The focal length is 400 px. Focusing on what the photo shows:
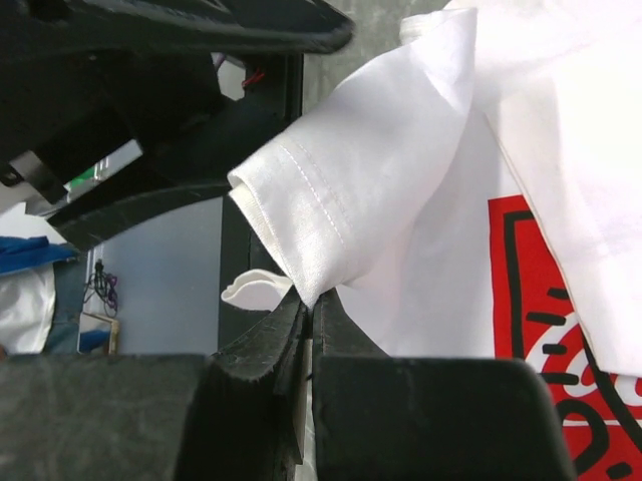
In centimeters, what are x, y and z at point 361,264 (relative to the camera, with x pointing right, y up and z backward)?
(1.2, -0.9, -14.3)

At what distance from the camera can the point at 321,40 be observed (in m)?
0.112

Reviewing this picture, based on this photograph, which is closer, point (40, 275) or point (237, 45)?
point (237, 45)

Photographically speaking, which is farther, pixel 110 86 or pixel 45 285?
pixel 45 285

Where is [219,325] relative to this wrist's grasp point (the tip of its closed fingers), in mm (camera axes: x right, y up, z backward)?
(-118, -79, -295)

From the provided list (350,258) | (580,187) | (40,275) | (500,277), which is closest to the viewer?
(350,258)

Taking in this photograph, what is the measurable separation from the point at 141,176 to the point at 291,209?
0.263 feet

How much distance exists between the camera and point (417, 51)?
7.41 inches

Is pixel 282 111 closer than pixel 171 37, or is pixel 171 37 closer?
pixel 171 37

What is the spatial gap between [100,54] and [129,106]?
23mm

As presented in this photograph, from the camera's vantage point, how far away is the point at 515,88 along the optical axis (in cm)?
25.6

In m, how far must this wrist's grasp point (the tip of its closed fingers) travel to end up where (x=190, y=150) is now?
0.084

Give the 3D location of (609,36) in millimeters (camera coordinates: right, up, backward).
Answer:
(161, 116, -224)

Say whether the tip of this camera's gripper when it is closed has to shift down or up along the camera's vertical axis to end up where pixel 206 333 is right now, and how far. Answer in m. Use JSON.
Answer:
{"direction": "down", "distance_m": 0.093}

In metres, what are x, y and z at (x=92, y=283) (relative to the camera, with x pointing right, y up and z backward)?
(-0.423, -0.080, -0.700)

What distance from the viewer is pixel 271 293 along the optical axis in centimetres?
16.2

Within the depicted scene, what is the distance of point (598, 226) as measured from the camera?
216 millimetres

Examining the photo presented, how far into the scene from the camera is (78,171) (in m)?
0.178

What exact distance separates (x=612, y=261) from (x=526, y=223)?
50mm

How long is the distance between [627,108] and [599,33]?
0.050m

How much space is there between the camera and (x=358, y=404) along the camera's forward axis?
0.102ft

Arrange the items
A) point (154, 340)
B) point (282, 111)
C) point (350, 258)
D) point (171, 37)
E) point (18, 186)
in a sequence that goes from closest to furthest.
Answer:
point (171, 37) < point (350, 258) < point (18, 186) < point (282, 111) < point (154, 340)

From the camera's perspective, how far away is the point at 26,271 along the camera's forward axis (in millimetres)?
845

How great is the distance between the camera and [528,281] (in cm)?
24.1

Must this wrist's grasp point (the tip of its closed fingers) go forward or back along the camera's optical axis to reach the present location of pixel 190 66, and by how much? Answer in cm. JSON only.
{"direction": "forward", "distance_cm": 2.6}

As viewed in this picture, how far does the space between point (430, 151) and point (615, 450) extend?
0.186 meters

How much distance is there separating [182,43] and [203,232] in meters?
0.396
